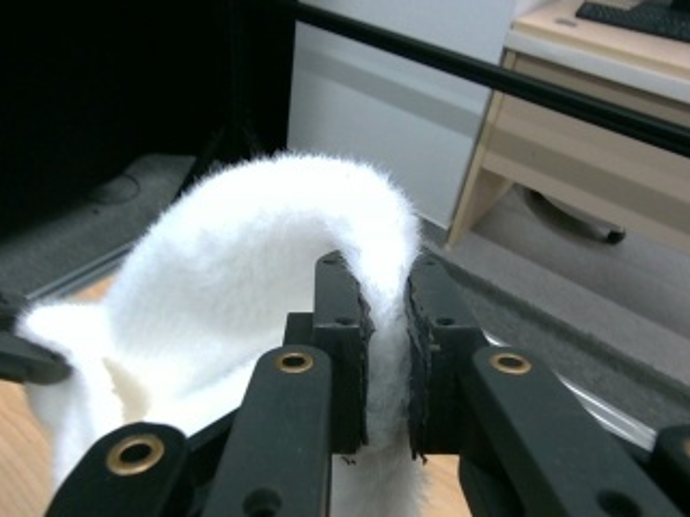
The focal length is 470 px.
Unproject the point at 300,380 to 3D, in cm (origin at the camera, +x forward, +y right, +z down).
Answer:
(6.5, -0.6, 1.7)

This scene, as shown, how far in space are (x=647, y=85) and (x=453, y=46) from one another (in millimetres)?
468

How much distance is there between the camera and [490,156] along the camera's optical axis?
138.2cm

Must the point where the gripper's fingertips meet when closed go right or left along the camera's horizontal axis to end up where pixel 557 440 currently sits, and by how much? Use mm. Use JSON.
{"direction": "right", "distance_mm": 18}

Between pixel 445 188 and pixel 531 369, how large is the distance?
58.92 inches

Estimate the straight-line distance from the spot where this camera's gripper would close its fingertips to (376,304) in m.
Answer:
0.017

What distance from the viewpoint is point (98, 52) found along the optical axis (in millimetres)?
1355

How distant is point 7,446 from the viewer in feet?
1.346

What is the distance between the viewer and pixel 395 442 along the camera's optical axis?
0.093 metres

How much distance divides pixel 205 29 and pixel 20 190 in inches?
31.74

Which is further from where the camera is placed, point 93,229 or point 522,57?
point 93,229

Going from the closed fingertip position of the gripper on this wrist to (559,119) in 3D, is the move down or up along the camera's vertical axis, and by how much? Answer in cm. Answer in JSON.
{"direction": "up", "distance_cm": 36.6}

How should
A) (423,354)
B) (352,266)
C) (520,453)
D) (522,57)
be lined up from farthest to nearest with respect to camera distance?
(522,57)
(352,266)
(423,354)
(520,453)

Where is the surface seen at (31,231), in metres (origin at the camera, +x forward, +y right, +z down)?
(1.481, -1.011, -0.087)

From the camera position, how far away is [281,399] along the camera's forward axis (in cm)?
6.1

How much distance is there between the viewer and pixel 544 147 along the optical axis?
1277mm

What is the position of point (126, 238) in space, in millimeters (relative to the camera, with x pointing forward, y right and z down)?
(1526, -721, -68)

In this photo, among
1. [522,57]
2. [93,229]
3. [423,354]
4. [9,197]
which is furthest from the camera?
[93,229]

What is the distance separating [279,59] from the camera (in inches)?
56.98

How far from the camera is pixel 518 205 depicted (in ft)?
6.028

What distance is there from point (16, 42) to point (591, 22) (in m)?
1.469

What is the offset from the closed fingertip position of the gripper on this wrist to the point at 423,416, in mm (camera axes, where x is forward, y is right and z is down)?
(-31, 7, 21)

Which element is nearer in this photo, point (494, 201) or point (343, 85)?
point (343, 85)

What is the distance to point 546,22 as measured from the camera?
3.782 feet

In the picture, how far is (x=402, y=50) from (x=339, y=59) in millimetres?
518

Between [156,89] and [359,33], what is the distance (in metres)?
0.832

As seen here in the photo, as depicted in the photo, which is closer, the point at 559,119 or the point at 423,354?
the point at 423,354
